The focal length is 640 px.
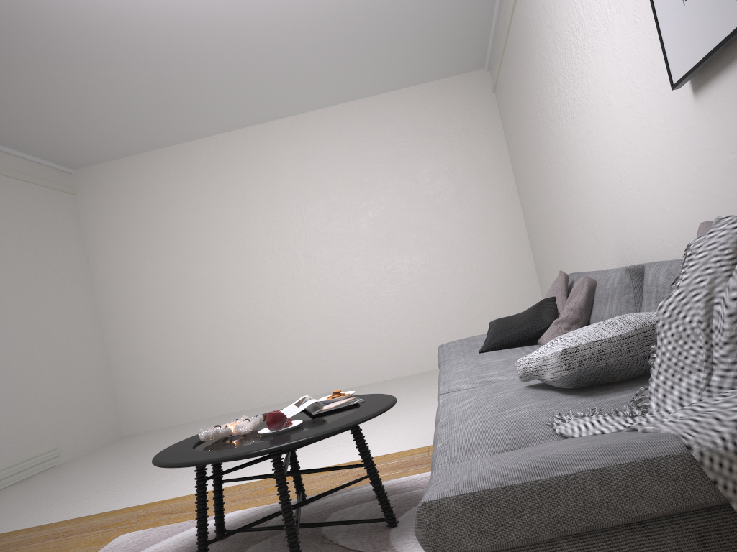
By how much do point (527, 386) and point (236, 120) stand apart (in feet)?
19.5

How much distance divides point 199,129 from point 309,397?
5.25 metres

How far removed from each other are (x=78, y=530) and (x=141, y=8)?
339 centimetres

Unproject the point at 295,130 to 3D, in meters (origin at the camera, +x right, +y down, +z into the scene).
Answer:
(-1.14, -1.70, 7.39)

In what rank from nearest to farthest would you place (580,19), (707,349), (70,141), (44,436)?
1. (707,349)
2. (580,19)
3. (44,436)
4. (70,141)

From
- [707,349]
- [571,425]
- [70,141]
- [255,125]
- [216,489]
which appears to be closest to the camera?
[707,349]

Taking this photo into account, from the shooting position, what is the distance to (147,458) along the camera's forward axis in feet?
17.7

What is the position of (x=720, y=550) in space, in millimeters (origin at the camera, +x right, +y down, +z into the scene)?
(490, 411, 958)

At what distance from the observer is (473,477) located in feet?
3.33

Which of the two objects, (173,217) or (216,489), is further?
(173,217)

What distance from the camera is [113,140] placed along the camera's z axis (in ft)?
22.7

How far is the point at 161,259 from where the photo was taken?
748 centimetres

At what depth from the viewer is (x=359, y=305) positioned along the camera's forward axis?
7.28 meters

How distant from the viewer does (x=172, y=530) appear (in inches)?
115

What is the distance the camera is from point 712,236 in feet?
4.57

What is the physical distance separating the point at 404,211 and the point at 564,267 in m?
2.35

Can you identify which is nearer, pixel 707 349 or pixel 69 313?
pixel 707 349

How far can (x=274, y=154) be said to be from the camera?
24.3ft

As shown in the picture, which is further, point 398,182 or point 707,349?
point 398,182

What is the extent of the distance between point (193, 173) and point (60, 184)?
1487mm

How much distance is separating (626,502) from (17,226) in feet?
22.6

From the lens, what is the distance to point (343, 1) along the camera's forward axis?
498cm

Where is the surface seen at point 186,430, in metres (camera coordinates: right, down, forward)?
(-2.16, 1.61, 6.65)
